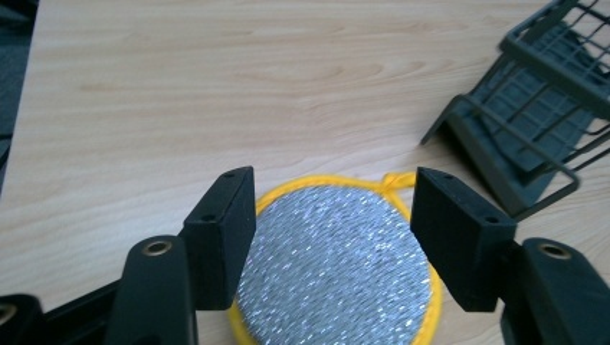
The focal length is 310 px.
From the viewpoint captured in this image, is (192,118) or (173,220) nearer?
(173,220)

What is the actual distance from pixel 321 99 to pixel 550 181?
0.633 feet

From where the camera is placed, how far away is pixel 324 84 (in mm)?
281

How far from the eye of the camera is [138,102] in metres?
0.238

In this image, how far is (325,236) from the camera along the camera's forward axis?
17.2cm

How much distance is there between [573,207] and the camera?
25.2cm

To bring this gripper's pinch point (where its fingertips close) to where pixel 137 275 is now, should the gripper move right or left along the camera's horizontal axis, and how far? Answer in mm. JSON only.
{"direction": "left", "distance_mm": 41}

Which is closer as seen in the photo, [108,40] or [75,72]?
[75,72]

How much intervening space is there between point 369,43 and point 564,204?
0.228 metres

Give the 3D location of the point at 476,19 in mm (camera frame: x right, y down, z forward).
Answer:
(214, -192, 387)

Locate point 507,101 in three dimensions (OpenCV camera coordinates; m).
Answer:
(0.168, -0.060, 0.258)

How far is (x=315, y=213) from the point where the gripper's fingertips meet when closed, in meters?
0.067

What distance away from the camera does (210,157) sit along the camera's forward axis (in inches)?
8.79

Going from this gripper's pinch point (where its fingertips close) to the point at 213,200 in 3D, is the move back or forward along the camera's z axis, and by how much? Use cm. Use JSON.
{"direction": "back", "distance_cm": 3.3}

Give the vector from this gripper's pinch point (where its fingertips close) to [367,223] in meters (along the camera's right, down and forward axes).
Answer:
(0.026, 0.022, 0.066)

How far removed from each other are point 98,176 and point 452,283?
0.214m

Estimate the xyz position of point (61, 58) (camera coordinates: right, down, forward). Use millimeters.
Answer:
(-196, -92, 248)

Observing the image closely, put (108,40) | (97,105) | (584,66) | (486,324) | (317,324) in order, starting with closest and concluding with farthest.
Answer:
(317,324), (486,324), (97,105), (108,40), (584,66)

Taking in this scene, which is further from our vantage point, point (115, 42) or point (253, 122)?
point (115, 42)

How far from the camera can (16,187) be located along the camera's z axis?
0.625ft

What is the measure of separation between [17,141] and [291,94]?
19.5 centimetres

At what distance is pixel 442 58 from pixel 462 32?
67mm

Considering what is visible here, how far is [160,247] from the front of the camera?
6.7 cm

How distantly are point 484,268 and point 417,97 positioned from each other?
249mm

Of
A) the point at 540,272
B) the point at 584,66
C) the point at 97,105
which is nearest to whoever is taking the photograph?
the point at 540,272

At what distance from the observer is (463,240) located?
75mm

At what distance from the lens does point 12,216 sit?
181 mm
